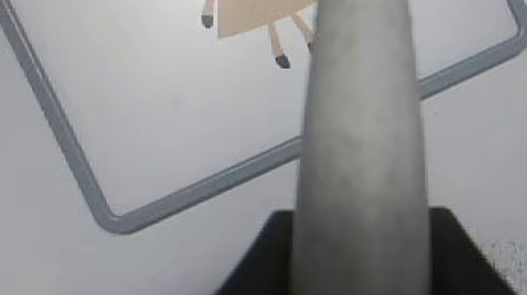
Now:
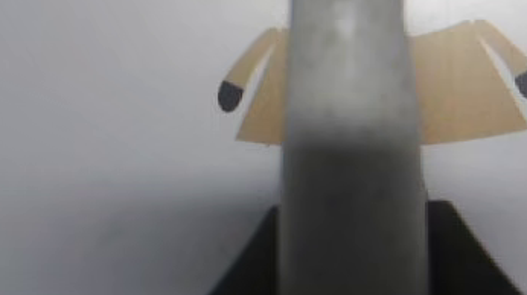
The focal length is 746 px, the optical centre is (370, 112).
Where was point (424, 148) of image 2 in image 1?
[299, 10]
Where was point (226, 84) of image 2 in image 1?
[203, 16]
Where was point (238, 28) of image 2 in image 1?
out of view
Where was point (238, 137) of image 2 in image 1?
[218, 38]
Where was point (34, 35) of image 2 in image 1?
[106, 27]
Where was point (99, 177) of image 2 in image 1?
[161, 78]
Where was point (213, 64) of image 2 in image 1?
[193, 9]
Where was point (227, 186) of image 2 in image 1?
[221, 60]
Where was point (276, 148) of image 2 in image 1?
[235, 35]
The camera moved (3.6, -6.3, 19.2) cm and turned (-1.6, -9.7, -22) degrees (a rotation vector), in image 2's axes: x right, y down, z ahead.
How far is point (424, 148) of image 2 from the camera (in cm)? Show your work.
Match in image 1: (299, 10)
Lens distortion: small
Without the rotation = (299, 10) rotated by (1.6, 9.7, 22) degrees = (470, -6)
Disparity in y = -6 - 148 = -154 px
Pixels from centre = -6 - 112 = -118 px
Depth = (focal length * move down - pixels from centre * move ahead) / disparity = (746 * (-6.3) - (-118) * 19.2) / (-154) = (-4699.8 - (-2265.6)) / (-154) = -2434.2 / (-154) = 15.8 cm
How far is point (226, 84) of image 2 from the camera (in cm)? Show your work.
Match in image 1: (203, 16)
Lens distortion: small
Without the rotation = (203, 16) rotated by (1.6, 9.7, 22) degrees = (379, -34)
Disparity in x = 379 - 226 = 153 px
Pixels from centre = 379 - 370 = 9 px
Depth = (focal length * move right - pixels from centre * move ahead) / disparity = (746 * 3.6 - 9 * 19.2) / 153 = (2685.6 - 172.8) / 153 = 2512.8 / 153 = 16.4 cm
